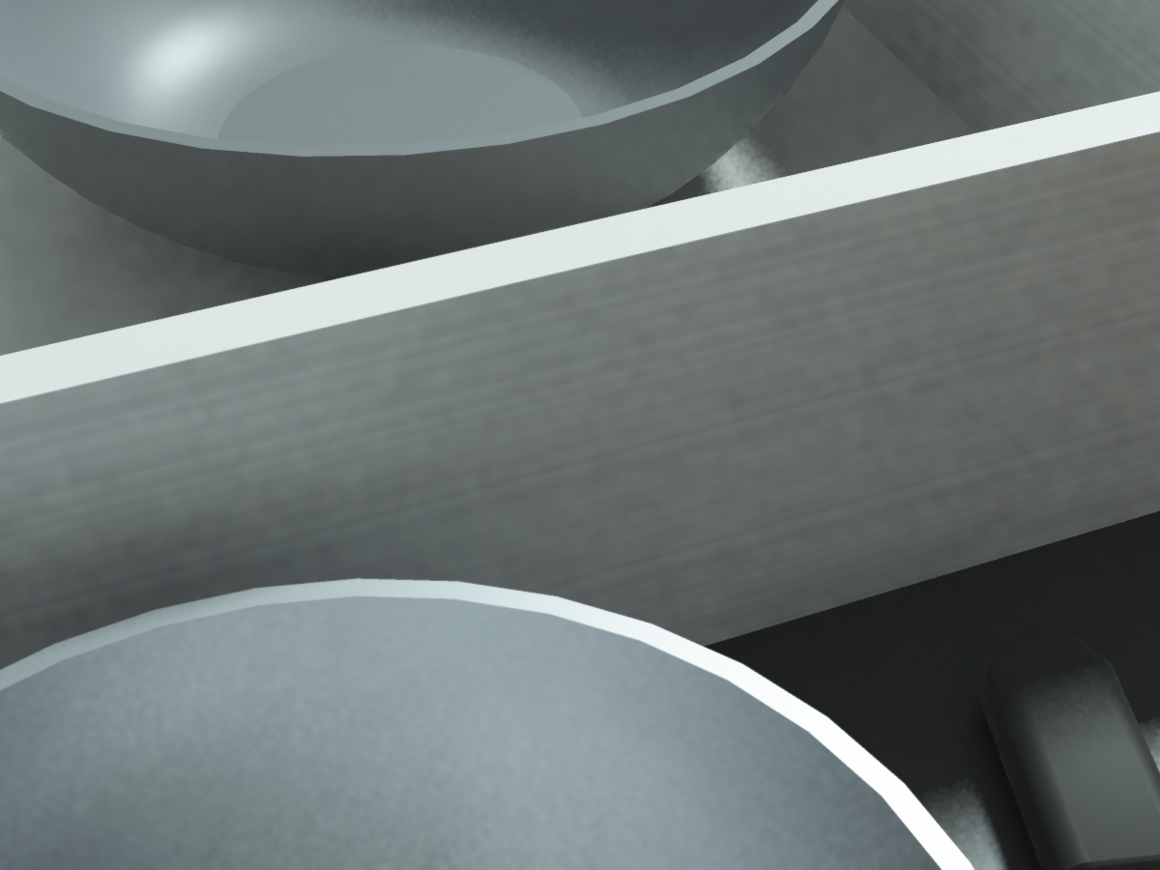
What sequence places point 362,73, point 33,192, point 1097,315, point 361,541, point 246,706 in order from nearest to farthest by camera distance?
point 246,706, point 361,541, point 1097,315, point 33,192, point 362,73

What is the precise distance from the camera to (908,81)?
43.2 centimetres

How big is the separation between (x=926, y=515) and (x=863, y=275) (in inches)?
2.01

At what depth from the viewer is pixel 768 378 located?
28.0 centimetres

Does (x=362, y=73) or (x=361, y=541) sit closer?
(x=361, y=541)

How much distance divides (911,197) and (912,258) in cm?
1.0

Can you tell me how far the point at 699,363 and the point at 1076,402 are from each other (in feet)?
0.224

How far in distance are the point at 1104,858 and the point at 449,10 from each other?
0.824ft

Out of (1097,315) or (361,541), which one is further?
(1097,315)

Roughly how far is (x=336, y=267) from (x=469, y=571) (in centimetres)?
8.1

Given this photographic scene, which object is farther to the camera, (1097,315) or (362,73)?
(362,73)

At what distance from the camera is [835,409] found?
28.9 centimetres

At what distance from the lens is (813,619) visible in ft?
1.028

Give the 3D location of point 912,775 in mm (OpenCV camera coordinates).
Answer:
(47, 48, 289)

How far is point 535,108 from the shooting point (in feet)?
1.366

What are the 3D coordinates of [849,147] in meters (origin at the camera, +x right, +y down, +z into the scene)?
(0.054, -0.058, 0.412)

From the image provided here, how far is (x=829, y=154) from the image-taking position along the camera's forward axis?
410 millimetres

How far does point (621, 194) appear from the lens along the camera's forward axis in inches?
13.26

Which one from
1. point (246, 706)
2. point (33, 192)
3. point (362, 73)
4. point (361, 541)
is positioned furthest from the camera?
point (362, 73)

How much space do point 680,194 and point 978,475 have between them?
11.2 cm

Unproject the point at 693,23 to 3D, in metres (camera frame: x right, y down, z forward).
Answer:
(0.023, -0.084, 0.417)

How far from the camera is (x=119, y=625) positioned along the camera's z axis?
9.47 inches

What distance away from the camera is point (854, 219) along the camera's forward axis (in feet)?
0.879
